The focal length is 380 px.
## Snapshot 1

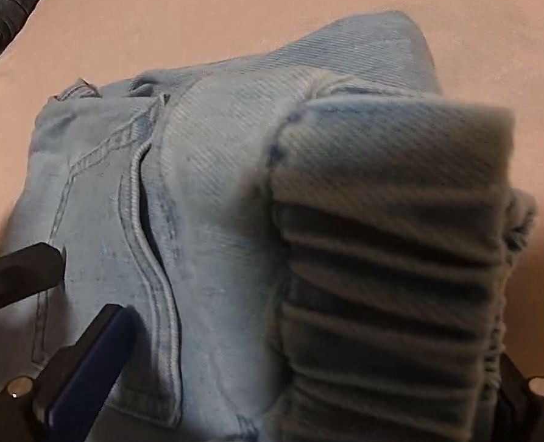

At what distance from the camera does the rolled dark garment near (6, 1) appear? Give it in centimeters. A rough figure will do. That's 40 centimeters.
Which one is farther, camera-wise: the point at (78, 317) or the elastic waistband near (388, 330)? The point at (78, 317) is more distant.
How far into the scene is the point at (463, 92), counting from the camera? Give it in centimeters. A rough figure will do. I'd estimate 12 centimeters.
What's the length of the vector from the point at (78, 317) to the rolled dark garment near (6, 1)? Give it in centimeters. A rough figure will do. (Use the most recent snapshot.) Somewhere around 56 centimeters.
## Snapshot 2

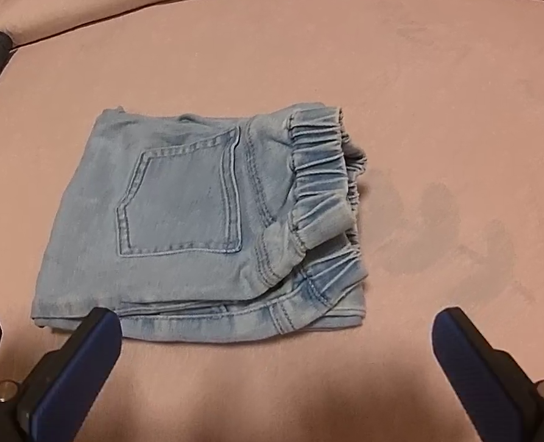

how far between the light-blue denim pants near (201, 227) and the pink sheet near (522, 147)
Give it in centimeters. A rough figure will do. approx 29 centimeters
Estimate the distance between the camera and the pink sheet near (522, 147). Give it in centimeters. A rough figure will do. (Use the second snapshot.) The camera is 28 centimeters from the pink sheet near (522, 147).
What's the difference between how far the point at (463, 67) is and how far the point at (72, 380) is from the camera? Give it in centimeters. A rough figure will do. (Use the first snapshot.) Roughly 4 centimeters.
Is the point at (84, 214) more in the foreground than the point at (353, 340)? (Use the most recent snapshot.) no
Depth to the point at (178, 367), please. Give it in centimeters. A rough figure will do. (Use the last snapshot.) 22 centimeters or so.
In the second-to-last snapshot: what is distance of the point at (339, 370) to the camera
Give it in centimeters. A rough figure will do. Looks like 7 centimeters.
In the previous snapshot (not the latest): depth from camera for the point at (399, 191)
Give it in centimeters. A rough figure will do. Close to 6 centimeters.
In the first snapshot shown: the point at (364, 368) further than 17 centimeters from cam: no
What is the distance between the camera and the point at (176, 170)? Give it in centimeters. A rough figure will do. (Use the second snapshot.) I'd say 28 centimeters.
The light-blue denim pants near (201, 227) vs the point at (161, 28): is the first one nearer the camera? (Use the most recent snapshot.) yes
